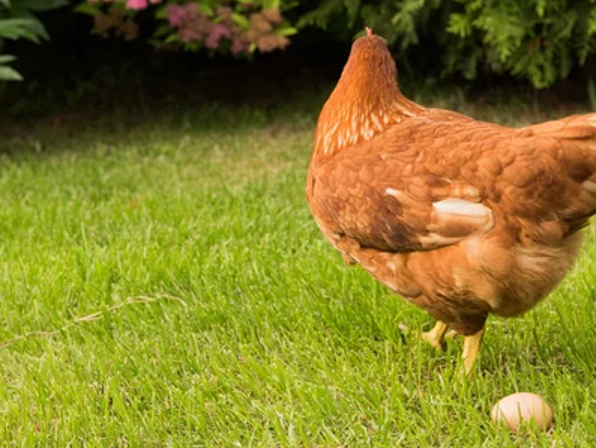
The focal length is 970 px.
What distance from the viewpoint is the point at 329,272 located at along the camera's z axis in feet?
12.2

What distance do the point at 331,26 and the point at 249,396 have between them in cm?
449

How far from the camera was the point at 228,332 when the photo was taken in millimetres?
3313

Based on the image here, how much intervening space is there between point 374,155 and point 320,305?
30.2 inches

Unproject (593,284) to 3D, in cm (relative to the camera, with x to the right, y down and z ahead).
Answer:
(106, 22, 349)

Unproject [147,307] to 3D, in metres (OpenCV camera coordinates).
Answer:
(-0.55, 0.30, 3.52)

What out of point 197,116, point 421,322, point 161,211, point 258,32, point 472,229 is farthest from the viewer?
point 197,116

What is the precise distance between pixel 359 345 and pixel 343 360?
0.15 meters

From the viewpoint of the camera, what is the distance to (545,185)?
2.44 meters

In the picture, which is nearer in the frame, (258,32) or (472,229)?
(472,229)

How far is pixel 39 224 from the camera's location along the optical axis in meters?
4.61

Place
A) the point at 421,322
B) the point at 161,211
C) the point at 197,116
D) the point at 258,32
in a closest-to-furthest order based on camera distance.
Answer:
1. the point at 421,322
2. the point at 161,211
3. the point at 258,32
4. the point at 197,116

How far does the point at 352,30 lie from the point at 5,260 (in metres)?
3.51

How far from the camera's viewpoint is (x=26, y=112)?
7292 millimetres

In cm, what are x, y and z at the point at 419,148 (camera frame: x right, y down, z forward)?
(34, -21, 272)

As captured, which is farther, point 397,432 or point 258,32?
point 258,32

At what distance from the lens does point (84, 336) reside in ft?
11.0

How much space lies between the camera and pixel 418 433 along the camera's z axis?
2.65 meters

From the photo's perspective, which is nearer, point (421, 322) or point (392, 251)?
point (392, 251)

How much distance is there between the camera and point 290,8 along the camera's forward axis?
677 centimetres

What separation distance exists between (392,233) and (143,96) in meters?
5.10

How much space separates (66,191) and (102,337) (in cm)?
205

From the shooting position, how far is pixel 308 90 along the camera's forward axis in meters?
7.50
